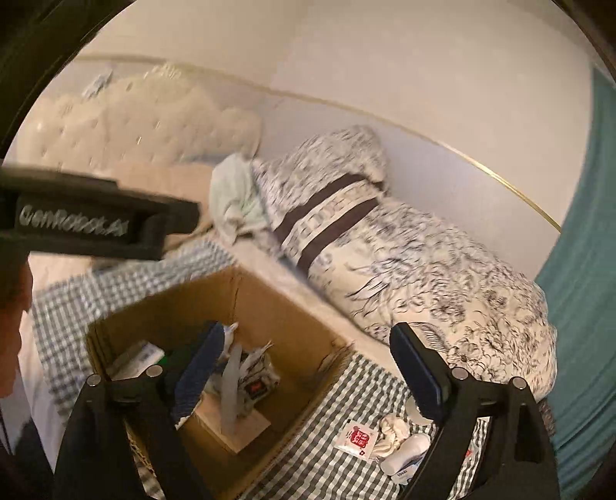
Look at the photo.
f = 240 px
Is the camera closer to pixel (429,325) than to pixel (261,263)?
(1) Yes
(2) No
1
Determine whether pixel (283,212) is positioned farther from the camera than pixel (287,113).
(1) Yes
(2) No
2
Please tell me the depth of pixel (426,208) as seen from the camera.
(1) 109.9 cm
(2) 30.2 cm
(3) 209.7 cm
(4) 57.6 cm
1
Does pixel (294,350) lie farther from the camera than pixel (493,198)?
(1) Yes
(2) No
2
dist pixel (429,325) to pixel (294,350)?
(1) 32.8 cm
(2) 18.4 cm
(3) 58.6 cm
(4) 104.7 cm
1
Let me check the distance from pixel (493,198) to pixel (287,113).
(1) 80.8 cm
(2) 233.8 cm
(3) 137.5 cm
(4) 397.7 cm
3
